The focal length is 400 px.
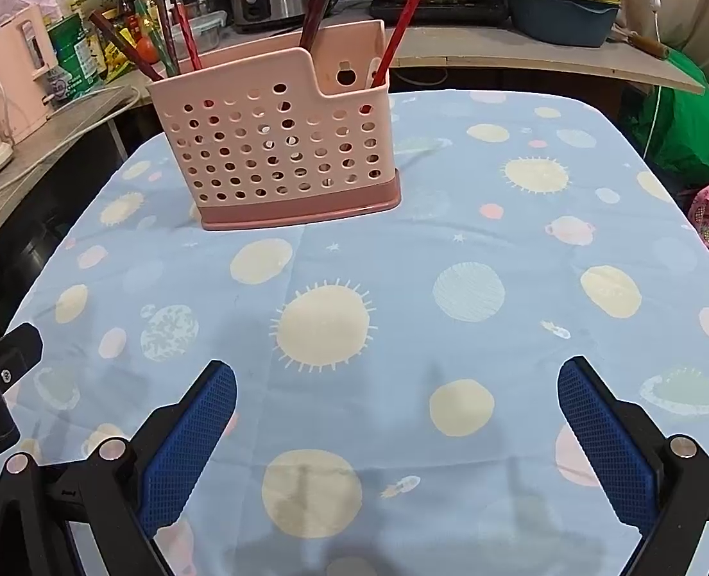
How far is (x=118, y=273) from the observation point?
328 mm

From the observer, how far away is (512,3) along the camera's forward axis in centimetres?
55.6

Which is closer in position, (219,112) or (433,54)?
(219,112)

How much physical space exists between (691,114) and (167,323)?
963 mm

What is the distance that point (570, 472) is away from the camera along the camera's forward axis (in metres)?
0.168

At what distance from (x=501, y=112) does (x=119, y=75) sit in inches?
34.89

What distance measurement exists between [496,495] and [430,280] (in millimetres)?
148

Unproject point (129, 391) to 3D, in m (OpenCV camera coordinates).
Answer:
(-0.160, 0.076, 0.244)

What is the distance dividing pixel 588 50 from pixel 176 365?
77.7cm

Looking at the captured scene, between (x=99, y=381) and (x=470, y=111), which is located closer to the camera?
(x=99, y=381)

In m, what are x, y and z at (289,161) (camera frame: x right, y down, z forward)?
(-0.051, -0.095, 0.291)

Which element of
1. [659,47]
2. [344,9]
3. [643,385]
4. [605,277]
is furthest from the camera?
[344,9]

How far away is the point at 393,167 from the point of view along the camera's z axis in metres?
0.307

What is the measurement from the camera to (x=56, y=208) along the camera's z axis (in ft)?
1.945

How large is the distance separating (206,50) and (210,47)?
0.48 inches

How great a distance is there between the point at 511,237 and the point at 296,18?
0.771 m

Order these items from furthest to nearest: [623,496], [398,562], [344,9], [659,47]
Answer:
[344,9] > [659,47] > [398,562] > [623,496]

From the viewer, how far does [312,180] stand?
12.00 inches

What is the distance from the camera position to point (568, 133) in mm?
381

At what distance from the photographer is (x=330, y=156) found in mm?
290

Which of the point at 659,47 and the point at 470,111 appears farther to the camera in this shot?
the point at 659,47

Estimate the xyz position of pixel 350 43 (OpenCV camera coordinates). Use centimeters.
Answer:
(-0.8, -19.2, 27.3)

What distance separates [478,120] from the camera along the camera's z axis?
1.357 feet
